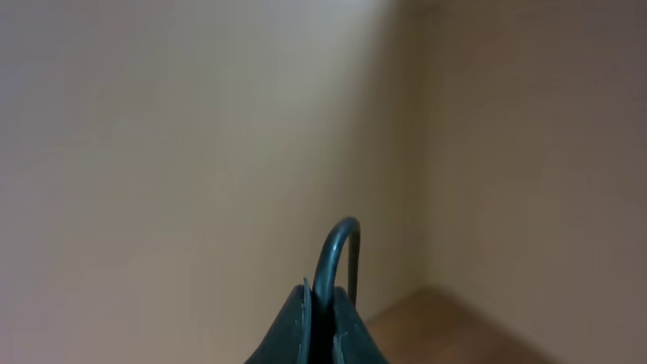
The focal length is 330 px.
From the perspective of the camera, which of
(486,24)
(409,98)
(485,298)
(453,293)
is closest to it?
(486,24)

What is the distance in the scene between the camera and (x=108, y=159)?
1.370 feet

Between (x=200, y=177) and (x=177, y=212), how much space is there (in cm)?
6.1

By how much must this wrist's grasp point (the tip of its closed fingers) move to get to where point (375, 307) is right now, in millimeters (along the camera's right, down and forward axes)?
(124, 249, 637)

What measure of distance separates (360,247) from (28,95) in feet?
1.825

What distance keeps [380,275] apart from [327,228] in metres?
0.193

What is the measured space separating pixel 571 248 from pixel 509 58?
0.313 metres

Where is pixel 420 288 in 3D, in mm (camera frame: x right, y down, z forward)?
(238, 257, 781)

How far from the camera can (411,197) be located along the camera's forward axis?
0.694 metres

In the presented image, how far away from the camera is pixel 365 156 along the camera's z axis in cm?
61.2

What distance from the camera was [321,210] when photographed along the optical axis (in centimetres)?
60.0

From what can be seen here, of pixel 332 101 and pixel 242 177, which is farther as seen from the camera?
pixel 332 101

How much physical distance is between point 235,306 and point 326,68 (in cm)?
43.0

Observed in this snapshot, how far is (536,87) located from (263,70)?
0.409 m

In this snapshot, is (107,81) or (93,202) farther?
(93,202)

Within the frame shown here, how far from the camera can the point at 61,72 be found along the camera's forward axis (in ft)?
1.217

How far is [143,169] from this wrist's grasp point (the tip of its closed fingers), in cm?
42.2

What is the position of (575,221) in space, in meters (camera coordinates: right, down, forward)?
(0.387, 0.062, 0.491)

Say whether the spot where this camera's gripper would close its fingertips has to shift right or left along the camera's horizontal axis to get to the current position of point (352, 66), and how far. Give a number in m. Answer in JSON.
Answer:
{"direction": "right", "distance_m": 0.054}

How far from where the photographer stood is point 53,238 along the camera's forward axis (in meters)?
0.411

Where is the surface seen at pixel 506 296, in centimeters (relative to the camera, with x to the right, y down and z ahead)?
(36.9, 22.8, 64.2)

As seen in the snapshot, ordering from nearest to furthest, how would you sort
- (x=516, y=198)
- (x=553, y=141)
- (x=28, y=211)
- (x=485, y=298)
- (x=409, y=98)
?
(x=28, y=211) → (x=553, y=141) → (x=516, y=198) → (x=409, y=98) → (x=485, y=298)

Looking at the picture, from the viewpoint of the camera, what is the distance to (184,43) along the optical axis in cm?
42.2

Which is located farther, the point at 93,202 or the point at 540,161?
the point at 540,161

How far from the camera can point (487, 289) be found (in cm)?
68.1

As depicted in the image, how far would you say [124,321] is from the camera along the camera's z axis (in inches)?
18.91

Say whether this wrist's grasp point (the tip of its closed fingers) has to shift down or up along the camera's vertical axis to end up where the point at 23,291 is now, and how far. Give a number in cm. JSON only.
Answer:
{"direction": "down", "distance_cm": 10.5}
